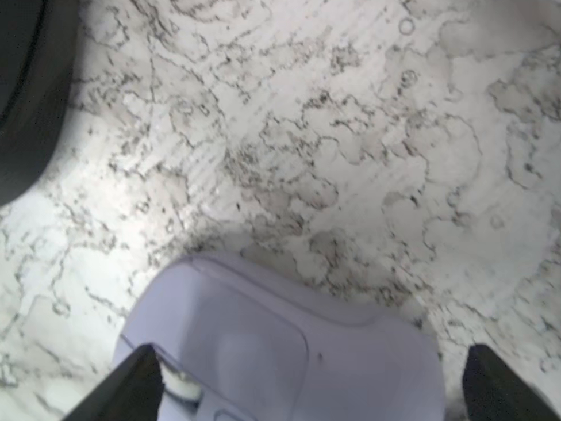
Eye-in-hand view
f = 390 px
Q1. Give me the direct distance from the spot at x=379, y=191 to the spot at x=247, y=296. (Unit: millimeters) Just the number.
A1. 54

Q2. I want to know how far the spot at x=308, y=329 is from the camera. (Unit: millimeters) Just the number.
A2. 117

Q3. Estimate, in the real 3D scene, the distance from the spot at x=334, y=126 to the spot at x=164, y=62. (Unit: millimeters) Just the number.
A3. 59

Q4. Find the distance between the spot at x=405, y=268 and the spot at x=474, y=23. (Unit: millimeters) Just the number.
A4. 82

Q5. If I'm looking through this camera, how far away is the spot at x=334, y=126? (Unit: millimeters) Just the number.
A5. 128

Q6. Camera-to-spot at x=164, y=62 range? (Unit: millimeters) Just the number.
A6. 125

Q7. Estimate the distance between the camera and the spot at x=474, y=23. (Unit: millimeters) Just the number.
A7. 117

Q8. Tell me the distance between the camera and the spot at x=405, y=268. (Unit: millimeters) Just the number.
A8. 137

